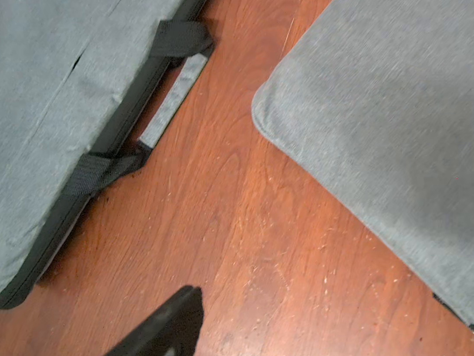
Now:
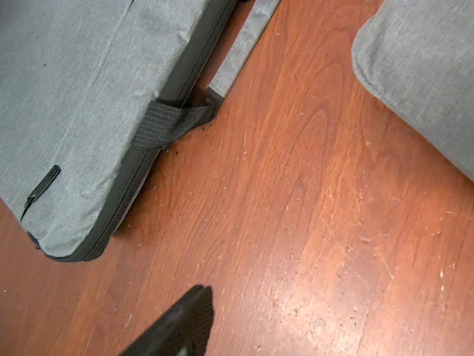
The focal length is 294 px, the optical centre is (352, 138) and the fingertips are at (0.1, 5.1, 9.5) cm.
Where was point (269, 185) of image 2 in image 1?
[188, 221]
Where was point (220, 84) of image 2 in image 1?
[149, 137]
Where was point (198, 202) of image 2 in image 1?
[124, 243]
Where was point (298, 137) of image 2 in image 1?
[215, 177]
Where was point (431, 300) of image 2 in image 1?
[318, 303]
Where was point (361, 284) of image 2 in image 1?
[263, 298]
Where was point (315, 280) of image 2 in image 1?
[225, 300]
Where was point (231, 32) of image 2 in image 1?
[160, 93]
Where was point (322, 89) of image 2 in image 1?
[235, 137]
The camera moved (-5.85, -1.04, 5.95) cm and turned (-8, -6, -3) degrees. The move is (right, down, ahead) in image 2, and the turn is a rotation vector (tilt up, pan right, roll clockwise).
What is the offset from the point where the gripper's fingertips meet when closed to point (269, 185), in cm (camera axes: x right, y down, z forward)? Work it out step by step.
Same point in image 1: (188, 221)
Lens distortion: small
With the camera's turn undone = (188, 221) rotated by (8, 6, 3) degrees = (227, 168)
Shift in x = 227 - 269 = -42 px
Pixels from centre = 227 - 352 = -125 px
Depth = (focal length * move right - pixels from centre * move ahead) / shift = (294 * (-5.85) - (-125) * 5.95) / (-42) = (-1719.9 - (-743.75)) / (-42) = -976.15 / (-42) = 23.2 cm
Right of the camera ≈ -6.6 cm
Down from the camera ≈ 3.5 cm
From the fingertips = (right, down, depth) - fingertips = (-6.6, 3.5, 23.2) - (0.1, 5.1, 9.5) = (-6.7, -1.6, 13.7) cm
Would the fingertips close on that exact spot? no
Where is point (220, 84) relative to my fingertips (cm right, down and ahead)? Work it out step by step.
Same point in image 1: (149, 137)
Lens distortion: small
With the camera's turn undone = (149, 137) rotated by (8, 6, 3) degrees = (191, 88)
Shift in x = 191 - 220 = -29 px
Pixels from centre = 191 - 352 = -161 px
Depth = (focal length * move right - pixels from centre * move ahead) / shift = (294 * (-5.85) - (-161) * 5.95) / (-29) = (-1719.9 - (-957.95)) / (-29) = -761.95 / (-29) = 26.3 cm
Right of the camera ≈ -11.9 cm
Down from the camera ≈ -4.5 cm
From the fingertips = (right, down, depth) - fingertips = (-11.9, -4.5, 26.3) - (0.1, 5.1, 9.5) = (-12.0, -9.6, 16.8) cm
Would the fingertips close on that exact spot? no
